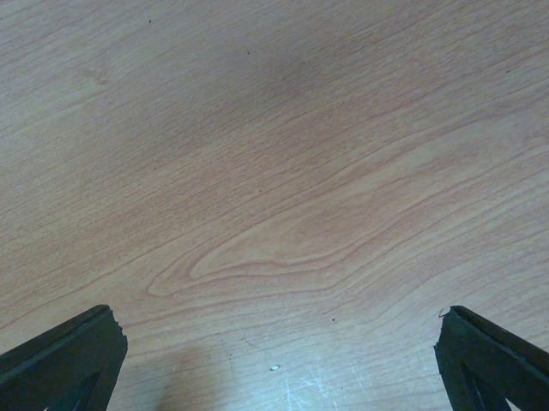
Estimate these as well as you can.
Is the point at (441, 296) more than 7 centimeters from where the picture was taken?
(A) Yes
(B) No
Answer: A
